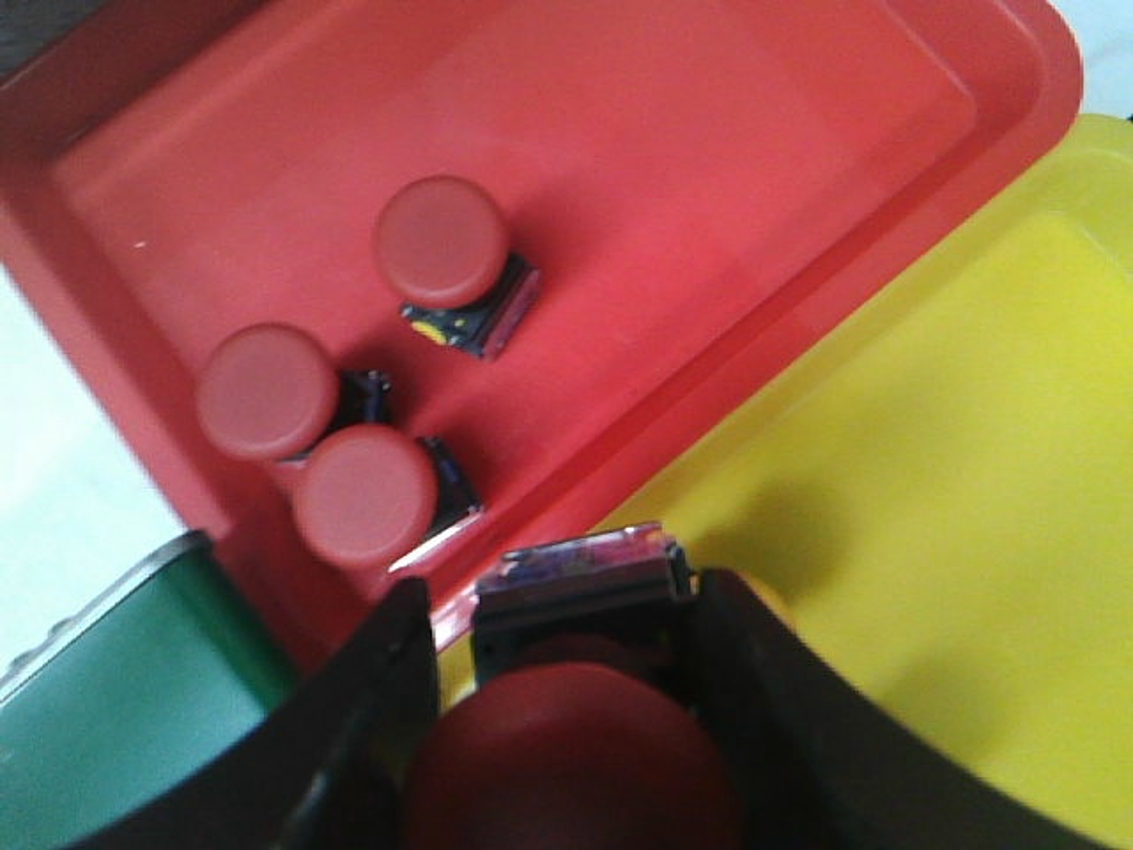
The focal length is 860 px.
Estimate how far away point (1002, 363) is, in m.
0.30
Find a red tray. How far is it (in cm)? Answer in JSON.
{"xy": [714, 172], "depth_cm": 32.1}
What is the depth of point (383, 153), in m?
0.33
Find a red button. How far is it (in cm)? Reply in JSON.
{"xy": [443, 231], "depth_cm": 23.9}
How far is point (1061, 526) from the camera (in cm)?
29.4
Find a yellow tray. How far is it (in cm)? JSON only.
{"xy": [926, 482], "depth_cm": 30.0}
